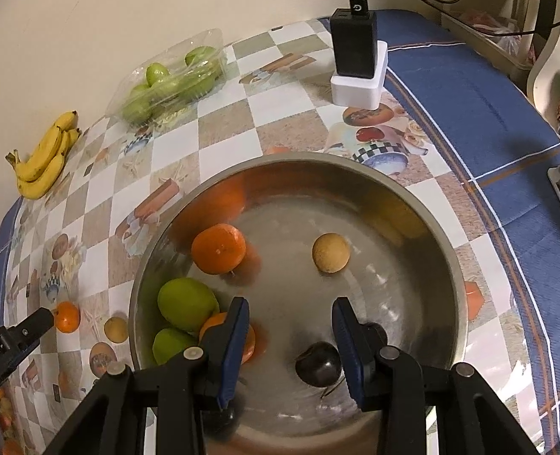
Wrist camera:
Q: For this image, is the tan round fruit at (x=331, y=253) less than 30 cm away from the camera?
A: yes
Q: Depth of the point at (x=119, y=222) from the viewer in cm? No need to be exact. Leave out the unit.
A: 26
Q: Tell me: the black charger at (x=353, y=48) or the dark plum at (x=318, y=364), which is nearer the camera?
A: dark plum
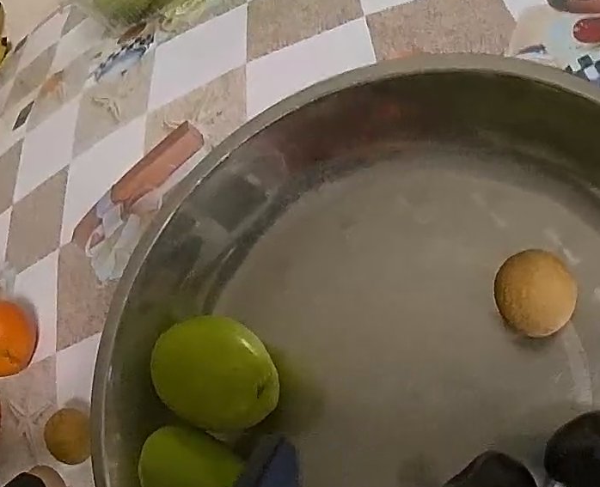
Q: For this image, is the point at (x=59, y=121) less than 20 cm away from the camera?
A: no
Q: Depth of the point at (x=207, y=429) from the viewer in cm? No need to be exact. Leave out the unit.
A: 17
Q: Tell me: the point at (x=128, y=468) or the point at (x=123, y=39), which is nearer the camera?
A: point at (x=128, y=468)
